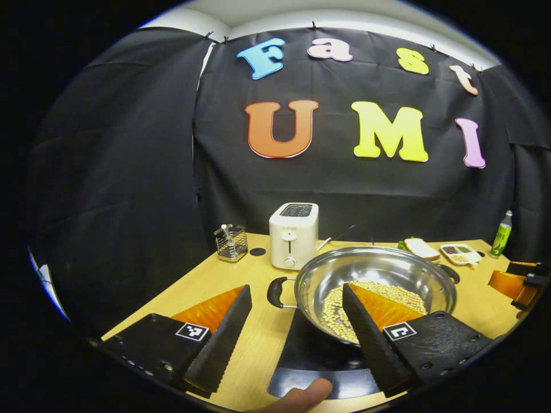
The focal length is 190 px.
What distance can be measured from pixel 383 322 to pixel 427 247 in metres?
0.567

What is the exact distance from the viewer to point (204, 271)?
44.6 cm

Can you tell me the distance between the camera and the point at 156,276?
60.9 centimetres

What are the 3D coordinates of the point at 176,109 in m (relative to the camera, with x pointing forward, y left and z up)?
(0.648, 0.481, 0.506)

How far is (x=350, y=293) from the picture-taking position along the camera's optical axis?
0.114m

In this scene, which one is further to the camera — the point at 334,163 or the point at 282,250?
the point at 334,163

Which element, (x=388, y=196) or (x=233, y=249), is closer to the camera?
(x=233, y=249)

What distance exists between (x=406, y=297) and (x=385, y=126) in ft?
2.323

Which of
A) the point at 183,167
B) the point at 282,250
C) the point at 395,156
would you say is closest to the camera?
the point at 282,250

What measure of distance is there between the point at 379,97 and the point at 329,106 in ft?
0.780

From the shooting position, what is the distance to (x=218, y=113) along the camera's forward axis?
72.4 centimetres

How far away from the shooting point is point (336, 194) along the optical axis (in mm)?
693

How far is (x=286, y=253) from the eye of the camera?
444 mm

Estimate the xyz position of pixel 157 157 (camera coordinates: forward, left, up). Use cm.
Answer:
(62.1, 49.7, 22.7)

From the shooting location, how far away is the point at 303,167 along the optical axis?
0.708 metres

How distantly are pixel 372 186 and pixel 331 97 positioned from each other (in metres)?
0.467

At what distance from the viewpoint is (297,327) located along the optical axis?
227mm
